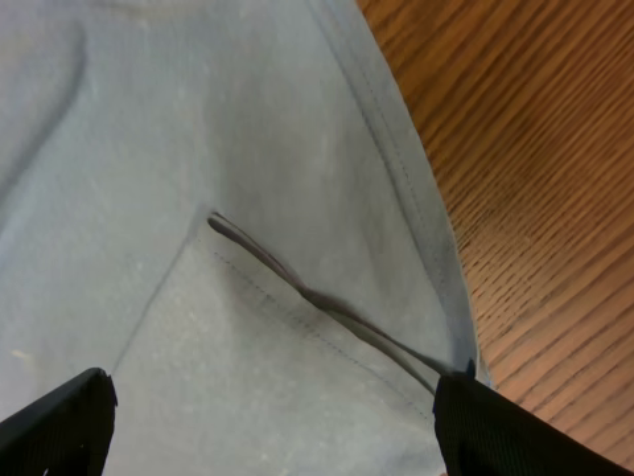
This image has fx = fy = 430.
1. Please report the distance between the lens and point (466, 351). (Unit: cm) Tell me briefly.
Point (466, 351) sits 19.1 cm from the camera.
2. what depth is point (551, 103) at
(Unit: cm) Tell me briefly.
Along the camera's viewing axis, point (551, 103) is 15.9 cm out.
3. Which has more distance from the camera: point (444, 266) or point (550, 20)? Answer in a sentence.
In terms of distance to the camera, between point (550, 20) and point (444, 266) the larger belongs to point (444, 266).
